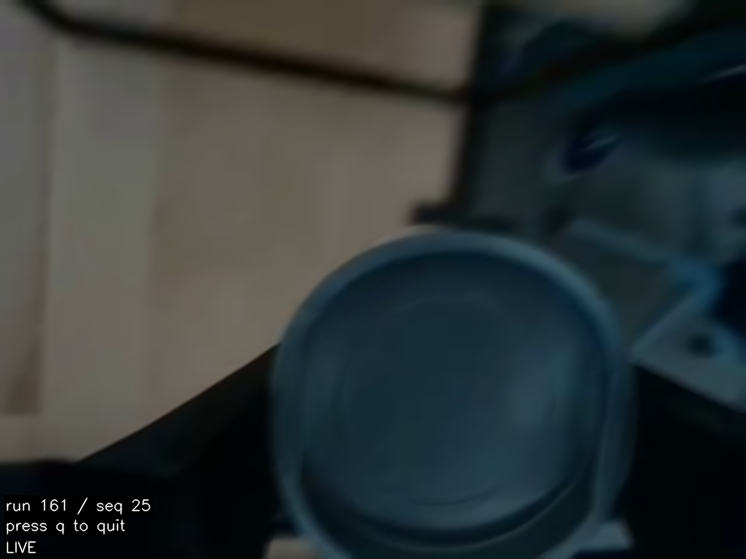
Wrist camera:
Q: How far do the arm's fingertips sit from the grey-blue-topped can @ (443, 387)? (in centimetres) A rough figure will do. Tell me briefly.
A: Distance from the claw tips to the grey-blue-topped can @ (443, 387) is estimated at 2 centimeters.
